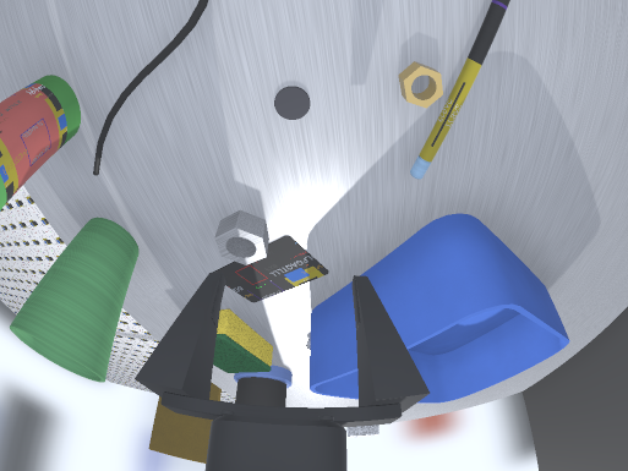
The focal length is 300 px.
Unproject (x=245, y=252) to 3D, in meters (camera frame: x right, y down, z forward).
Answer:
(-0.047, 0.012, 0.201)

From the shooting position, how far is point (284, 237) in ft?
0.679

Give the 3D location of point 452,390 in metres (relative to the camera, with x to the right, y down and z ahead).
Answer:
(0.191, 0.220, 0.344)

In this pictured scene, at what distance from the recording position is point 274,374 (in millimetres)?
394

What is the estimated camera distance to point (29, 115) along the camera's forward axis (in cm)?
9.2

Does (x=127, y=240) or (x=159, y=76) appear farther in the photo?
(x=127, y=240)

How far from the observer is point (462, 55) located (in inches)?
4.56

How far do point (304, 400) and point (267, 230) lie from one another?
1.734 ft

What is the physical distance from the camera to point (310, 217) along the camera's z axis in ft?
0.636

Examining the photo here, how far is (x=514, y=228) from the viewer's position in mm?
205

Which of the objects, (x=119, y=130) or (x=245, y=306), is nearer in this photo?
(x=119, y=130)

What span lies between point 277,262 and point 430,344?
253 mm

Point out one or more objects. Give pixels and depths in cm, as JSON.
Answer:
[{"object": "nut", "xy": [241, 246], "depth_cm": 20.5}, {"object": "pen", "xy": [467, 74], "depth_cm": 11.6}, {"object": "coin", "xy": [291, 103], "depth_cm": 13.6}, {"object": "cup", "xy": [81, 300], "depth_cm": 14.6}, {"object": "card", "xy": [273, 270], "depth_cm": 23.5}]

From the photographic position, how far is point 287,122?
0.146 m

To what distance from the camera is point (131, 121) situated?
140 mm

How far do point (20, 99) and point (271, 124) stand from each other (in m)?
0.145

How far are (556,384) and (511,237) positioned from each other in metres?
0.964

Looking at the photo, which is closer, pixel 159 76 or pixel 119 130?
pixel 159 76
